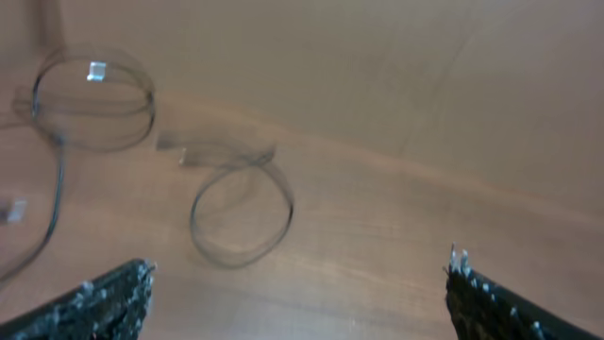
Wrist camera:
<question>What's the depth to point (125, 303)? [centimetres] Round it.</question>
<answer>Approximately 8 centimetres.</answer>
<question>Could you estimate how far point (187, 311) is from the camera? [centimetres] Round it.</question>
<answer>Approximately 35 centimetres.</answer>
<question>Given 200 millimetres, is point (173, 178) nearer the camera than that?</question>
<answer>No.</answer>
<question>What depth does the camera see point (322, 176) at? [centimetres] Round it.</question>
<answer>Approximately 63 centimetres.</answer>
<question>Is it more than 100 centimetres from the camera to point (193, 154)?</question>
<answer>No.</answer>
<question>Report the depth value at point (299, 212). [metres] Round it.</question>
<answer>Approximately 0.53 metres.</answer>
